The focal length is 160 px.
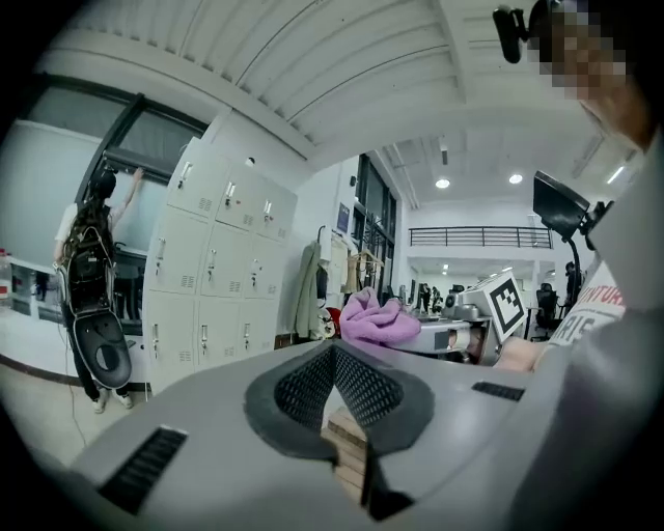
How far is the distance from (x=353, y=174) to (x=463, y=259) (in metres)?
5.493

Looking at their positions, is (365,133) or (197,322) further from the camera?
(365,133)

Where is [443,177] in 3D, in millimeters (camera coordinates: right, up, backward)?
(4087, 3307, -4645)

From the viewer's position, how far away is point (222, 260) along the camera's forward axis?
86.2 cm

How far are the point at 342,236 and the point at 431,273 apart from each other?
575.5cm

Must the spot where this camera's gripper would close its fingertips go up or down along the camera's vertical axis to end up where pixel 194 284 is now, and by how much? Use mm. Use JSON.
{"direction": "down", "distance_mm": 51}

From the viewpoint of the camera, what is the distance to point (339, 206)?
267.0 centimetres

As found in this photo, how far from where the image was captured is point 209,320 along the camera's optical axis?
790mm

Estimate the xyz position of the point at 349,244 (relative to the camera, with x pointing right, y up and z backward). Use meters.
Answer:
(0.219, 0.312, -2.144)

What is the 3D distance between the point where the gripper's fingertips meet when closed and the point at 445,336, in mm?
112

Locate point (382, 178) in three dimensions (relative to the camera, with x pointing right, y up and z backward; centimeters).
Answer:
(183.5, 330.2, -528.2)

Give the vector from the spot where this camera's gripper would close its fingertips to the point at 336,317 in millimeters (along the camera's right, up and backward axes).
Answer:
(39, -666, -2023)

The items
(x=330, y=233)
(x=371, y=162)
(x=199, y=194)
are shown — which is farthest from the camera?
(x=371, y=162)

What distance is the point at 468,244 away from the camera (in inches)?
203.57

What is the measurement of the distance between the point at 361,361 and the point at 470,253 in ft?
24.238

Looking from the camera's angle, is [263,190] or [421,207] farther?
[421,207]

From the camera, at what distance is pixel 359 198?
398.0 cm

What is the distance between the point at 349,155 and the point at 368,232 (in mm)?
2793

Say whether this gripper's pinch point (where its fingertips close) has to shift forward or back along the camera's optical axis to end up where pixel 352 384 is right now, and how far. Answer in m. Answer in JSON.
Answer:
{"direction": "back", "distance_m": 0.027}

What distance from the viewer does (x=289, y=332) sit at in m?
1.850

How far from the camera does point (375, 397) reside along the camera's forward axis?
0.066 metres

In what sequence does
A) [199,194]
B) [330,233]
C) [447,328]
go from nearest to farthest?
[447,328], [199,194], [330,233]

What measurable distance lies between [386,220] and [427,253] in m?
2.259

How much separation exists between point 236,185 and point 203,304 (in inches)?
31.22

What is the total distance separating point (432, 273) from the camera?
6.175 meters

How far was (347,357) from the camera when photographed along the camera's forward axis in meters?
0.089
